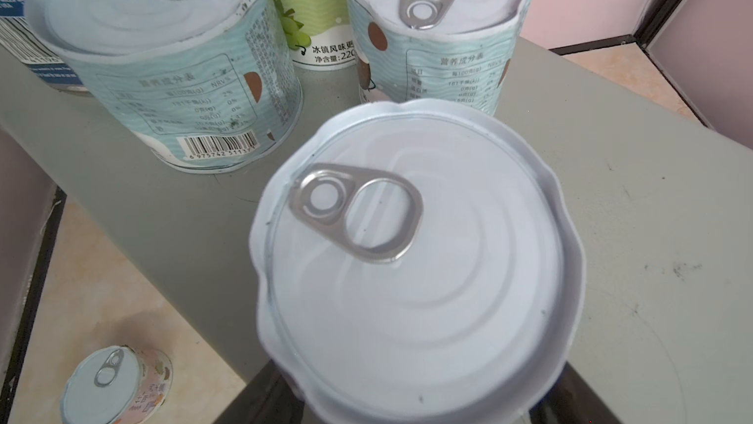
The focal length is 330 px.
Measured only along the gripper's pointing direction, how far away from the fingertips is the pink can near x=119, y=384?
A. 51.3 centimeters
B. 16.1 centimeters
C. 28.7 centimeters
B. 16.1 centimeters
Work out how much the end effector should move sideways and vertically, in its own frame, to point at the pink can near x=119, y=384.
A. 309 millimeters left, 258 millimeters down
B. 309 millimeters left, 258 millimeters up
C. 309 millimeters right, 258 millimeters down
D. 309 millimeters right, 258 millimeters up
A. 309 millimeters left, 258 millimeters down
